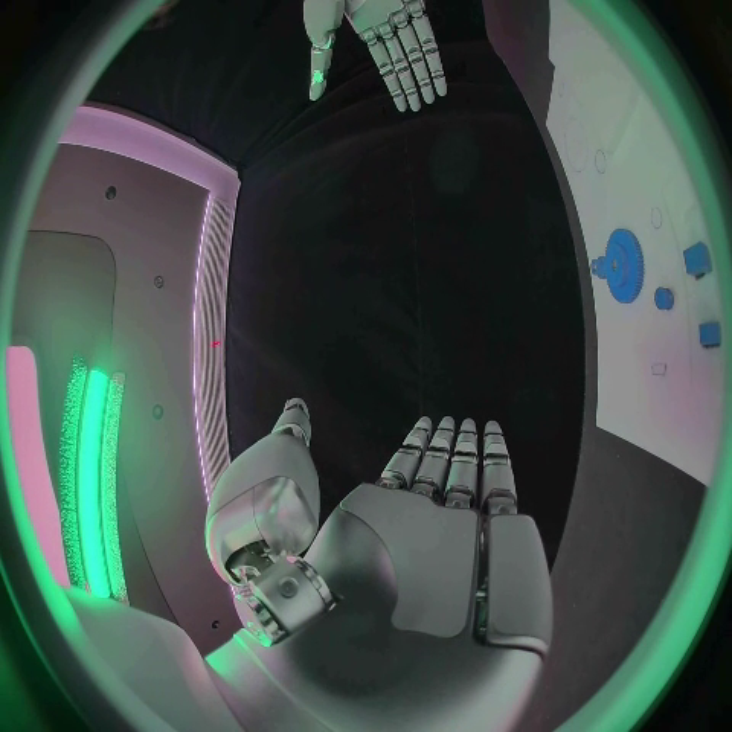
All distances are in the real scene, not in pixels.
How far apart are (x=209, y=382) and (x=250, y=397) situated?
29.7cm

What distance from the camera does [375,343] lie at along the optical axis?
63.0 cm

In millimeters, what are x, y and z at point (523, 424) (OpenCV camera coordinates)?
(404, 122, 445)

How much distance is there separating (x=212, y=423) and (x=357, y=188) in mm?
1193

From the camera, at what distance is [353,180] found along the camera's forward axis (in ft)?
2.139

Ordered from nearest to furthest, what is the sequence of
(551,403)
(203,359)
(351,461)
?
1. (551,403)
2. (351,461)
3. (203,359)

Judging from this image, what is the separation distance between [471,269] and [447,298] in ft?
0.306

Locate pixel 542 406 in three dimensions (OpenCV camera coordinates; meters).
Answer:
(0.445, 0.082, 0.420)

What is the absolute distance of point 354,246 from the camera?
2.152ft

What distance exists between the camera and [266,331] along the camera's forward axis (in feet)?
2.928

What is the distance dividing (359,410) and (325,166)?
2.642 ft

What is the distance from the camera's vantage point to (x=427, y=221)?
1.766ft

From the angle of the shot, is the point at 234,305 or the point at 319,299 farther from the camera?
the point at 234,305

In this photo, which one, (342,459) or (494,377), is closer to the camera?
(494,377)

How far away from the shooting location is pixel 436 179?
1.688 ft

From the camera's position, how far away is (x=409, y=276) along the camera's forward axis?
0.573 metres

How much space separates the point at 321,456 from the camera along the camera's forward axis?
2.475 ft

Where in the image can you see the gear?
(622, 264)
